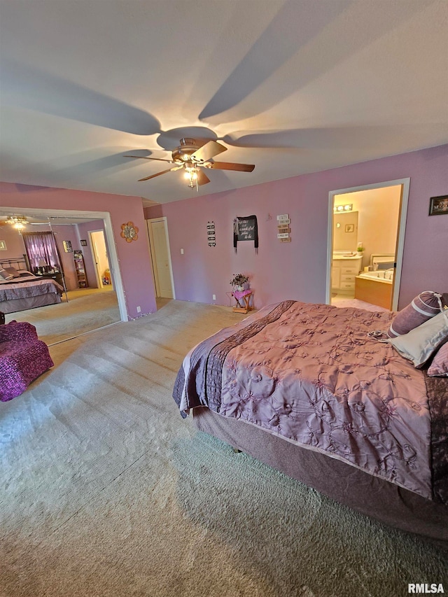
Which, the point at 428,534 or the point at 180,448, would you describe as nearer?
the point at 428,534

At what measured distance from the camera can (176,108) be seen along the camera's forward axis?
69.5 inches

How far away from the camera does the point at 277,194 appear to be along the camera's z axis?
4.23 metres

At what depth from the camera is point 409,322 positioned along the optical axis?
1.56 metres

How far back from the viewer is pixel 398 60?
1410 mm

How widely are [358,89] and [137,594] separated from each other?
3.12m

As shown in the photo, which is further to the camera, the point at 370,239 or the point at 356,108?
the point at 370,239

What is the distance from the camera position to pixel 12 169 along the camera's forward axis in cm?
280

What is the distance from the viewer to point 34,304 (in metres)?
4.46

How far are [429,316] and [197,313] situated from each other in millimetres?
3996

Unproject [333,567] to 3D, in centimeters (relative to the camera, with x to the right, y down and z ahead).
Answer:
(51, 125, 111)

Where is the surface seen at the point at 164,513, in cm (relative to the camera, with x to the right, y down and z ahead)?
(-34, 124, 138)

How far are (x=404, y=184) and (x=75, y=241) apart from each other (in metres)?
5.54

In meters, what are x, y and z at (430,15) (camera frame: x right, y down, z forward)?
(0.98, -1.34, 1.13)

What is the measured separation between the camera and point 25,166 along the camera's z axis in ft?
9.05

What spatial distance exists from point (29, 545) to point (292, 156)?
4016 millimetres

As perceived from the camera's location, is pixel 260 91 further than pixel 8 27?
Yes

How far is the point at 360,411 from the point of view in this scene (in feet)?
3.84

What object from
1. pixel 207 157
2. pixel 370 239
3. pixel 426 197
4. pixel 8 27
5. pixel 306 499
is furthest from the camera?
pixel 370 239

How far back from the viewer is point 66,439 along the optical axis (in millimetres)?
1953

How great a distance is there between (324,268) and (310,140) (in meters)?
2.04

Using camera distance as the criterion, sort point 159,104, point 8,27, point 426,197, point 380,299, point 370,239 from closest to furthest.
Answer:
1. point 8,27
2. point 159,104
3. point 426,197
4. point 380,299
5. point 370,239

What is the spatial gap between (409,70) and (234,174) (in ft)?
8.12
